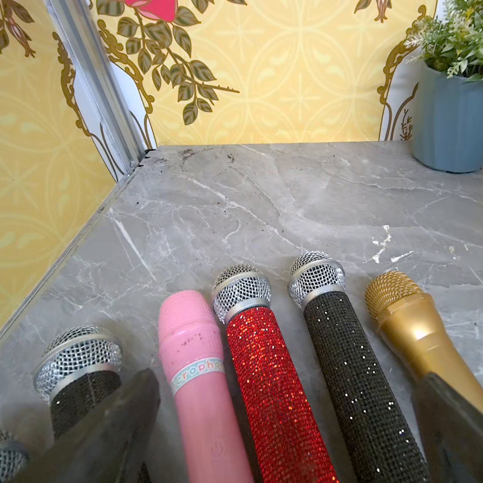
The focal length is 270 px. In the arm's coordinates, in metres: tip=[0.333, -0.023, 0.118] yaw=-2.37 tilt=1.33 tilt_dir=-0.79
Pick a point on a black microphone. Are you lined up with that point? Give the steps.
Black microphone: pixel (385, 453)
Going straight down, the gripper lands at: (287, 451)
Gap right in the picture ~ 0.052 m
Gap up in the picture ~ -0.002 m
Picture right, in the arm's axes = (cos(yaw), sin(yaw)) = (cos(-2.37), sin(-2.37)) = (-0.717, -0.697)
Picture up, in the arm's axes = (-sin(yaw), cos(yaw)) = (0.697, -0.717)
Move = gap right * picture right + gap up * picture up = 0.052 * (-0.717, -0.697) + (-0.002) * (0.697, -0.717) = (-0.039, -0.035) m
Target = tip + move = (0.333, -0.023) + (-0.039, -0.035) = (0.294, -0.058) m
Length of the move = sqrt((-0.039)**2 + (-0.035)**2) = 0.052 m
Lined up (within 0.02 m)? 0.052 >= 0.02, so no
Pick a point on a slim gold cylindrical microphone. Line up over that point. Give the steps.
Slim gold cylindrical microphone: pixel (404, 312)
Going straight down, the gripper lands at: (287, 451)
Gap right in the picture ~ 0.087 m
Gap up in the picture ~ 0.075 m
Picture right, in the arm's axes = (cos(yaw), sin(yaw)) = (cos(-2.37), sin(-2.37)) = (-0.717, -0.697)
Picture up, in the arm's axes = (-sin(yaw), cos(yaw)) = (0.697, -0.717)
Move = gap right * picture right + gap up * picture up = 0.087 * (-0.717, -0.697) + 0.075 * (0.697, -0.717) = (-0.010, -0.114) m
Target = tip + move = (0.333, -0.023) + (-0.010, -0.114) = (0.323, -0.137) m
Length of the move = sqrt((-0.010)**2 + (-0.114)**2) = 0.114 m
Lined up to begin with (within 0.02 m)? 0.114 >= 0.02, so no
